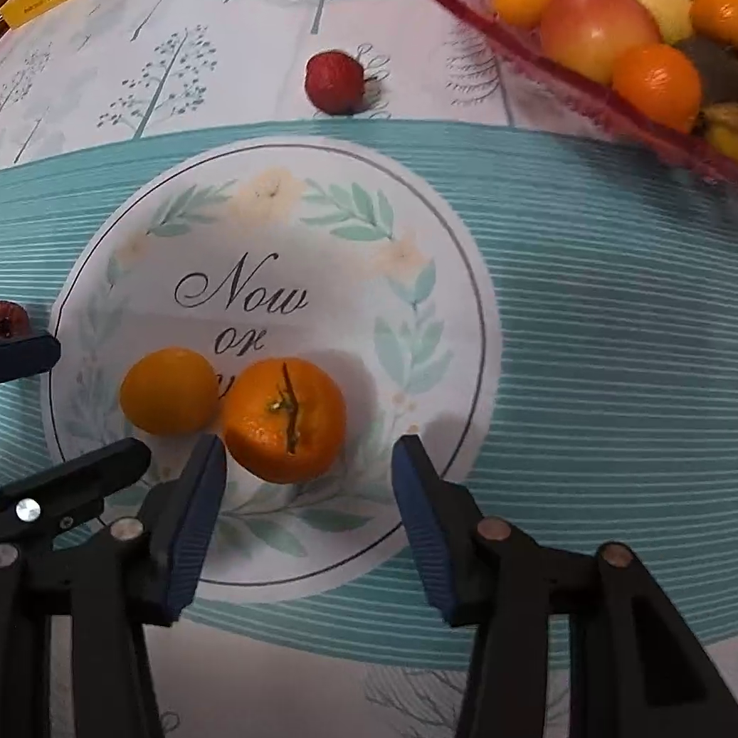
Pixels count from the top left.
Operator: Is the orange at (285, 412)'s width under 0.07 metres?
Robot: Yes.
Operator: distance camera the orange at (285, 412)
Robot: 11.9 centimetres.
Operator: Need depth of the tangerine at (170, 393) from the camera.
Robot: 13.8 centimetres.
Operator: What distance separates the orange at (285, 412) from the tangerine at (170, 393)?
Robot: 4.4 centimetres.
